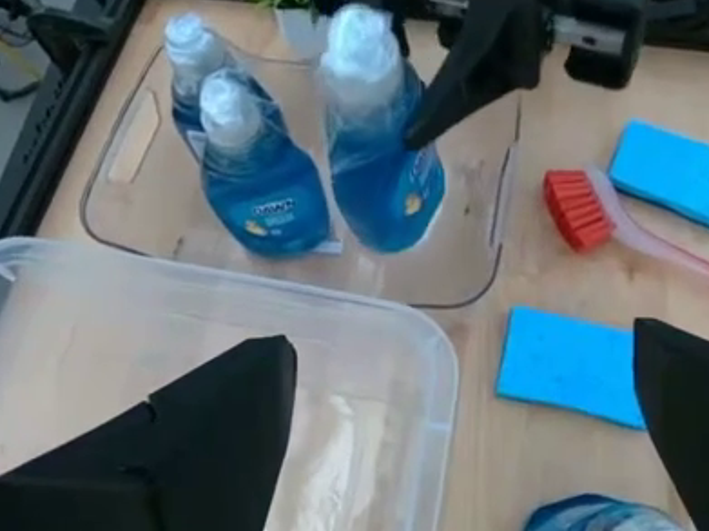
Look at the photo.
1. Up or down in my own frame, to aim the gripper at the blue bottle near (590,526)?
Down.
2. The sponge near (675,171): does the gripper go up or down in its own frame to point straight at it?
Down.
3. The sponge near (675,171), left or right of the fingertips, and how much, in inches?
Right: 7.9 inches.
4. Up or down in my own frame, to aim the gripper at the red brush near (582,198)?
Down.
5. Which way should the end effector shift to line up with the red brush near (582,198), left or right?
Right.
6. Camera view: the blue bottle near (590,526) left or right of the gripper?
Right.
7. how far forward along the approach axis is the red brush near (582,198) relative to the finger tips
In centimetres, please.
About 32.2 centimetres.
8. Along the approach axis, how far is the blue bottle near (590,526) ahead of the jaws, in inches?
About 4.1 inches.
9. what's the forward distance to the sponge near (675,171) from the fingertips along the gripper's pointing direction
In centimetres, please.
About 35.0 centimetres.
